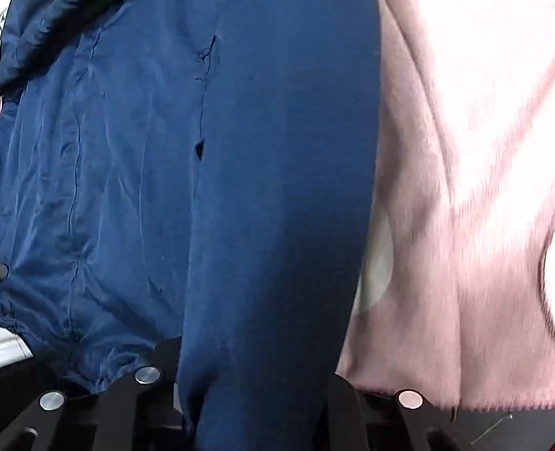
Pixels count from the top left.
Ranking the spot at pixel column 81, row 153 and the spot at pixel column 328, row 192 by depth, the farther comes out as the spot at pixel column 81, row 153.
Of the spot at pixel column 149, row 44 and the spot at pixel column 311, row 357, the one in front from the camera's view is the spot at pixel column 311, row 357.
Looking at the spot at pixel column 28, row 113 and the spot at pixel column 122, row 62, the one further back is the spot at pixel column 28, row 113.
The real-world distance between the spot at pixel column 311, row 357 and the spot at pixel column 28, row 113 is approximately 443 mm.
